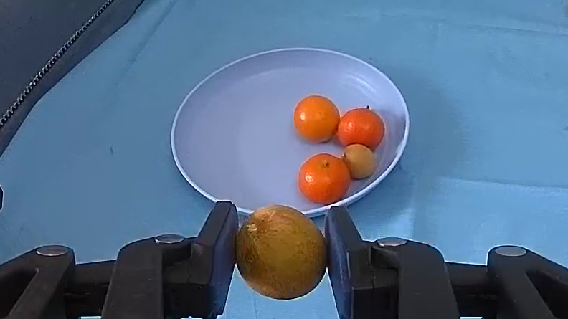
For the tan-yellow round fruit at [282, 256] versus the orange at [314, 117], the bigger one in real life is the orange.
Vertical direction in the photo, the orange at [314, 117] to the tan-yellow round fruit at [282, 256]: down.
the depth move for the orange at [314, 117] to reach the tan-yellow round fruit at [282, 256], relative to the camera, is closer
